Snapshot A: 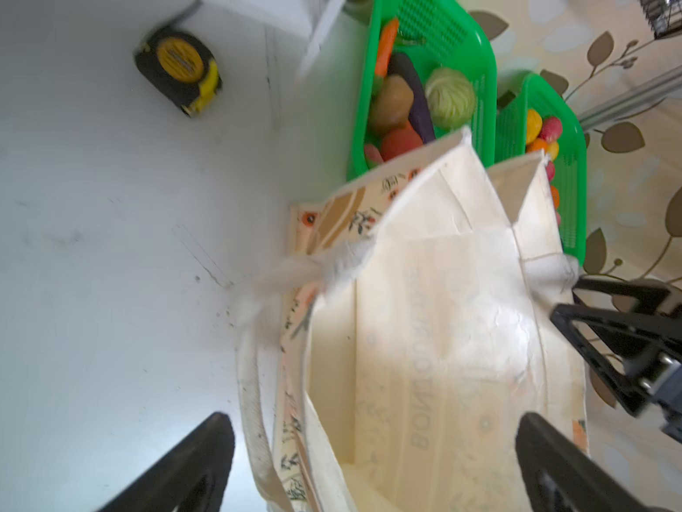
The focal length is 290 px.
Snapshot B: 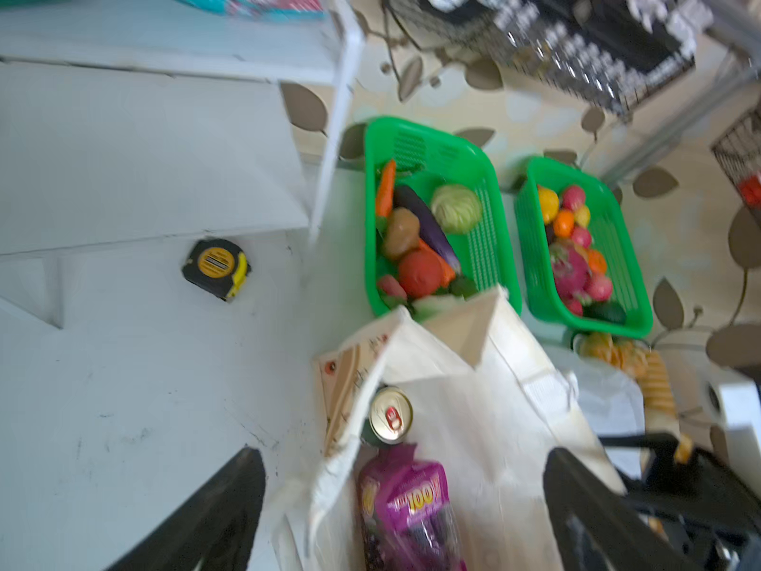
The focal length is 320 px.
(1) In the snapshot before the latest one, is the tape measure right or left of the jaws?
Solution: left
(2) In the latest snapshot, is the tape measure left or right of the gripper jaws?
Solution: left
